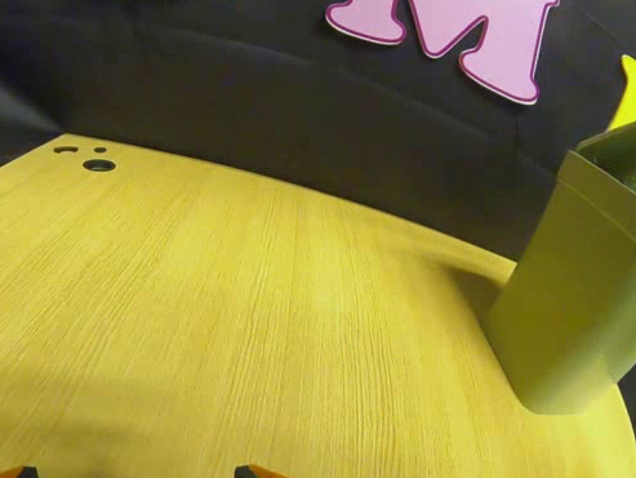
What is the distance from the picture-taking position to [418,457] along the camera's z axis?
0.31 m

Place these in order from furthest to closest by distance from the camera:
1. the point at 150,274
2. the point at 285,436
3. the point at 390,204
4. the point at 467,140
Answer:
the point at 390,204 → the point at 467,140 → the point at 150,274 → the point at 285,436

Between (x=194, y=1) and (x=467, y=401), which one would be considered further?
(x=194, y=1)

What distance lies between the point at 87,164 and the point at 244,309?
39.1 cm

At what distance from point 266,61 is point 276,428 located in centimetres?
54.0

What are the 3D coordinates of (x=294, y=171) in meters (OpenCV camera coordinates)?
(-0.033, -0.125, 0.682)

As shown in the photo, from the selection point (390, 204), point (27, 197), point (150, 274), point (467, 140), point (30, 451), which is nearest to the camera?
point (30, 451)

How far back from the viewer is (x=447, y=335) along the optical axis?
0.49 metres

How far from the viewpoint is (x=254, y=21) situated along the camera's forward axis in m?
0.53

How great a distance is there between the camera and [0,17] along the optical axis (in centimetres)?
44.1

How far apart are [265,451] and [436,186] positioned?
57.8 centimetres

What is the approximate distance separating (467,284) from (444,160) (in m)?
0.22

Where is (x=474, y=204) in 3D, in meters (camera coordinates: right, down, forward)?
(0.295, -0.076, 0.724)

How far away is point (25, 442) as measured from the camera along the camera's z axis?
0.18 meters

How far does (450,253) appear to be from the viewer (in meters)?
0.73

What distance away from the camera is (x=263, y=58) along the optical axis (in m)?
0.56

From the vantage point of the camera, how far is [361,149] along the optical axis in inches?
26.19

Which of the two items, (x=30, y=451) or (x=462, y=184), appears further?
(x=462, y=184)

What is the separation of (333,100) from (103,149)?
0.41m

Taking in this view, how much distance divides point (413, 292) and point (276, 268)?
0.20m

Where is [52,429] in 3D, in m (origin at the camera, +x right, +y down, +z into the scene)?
(-0.161, 0.140, 0.196)

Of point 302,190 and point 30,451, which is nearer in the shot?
point 30,451

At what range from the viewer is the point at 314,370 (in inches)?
13.86
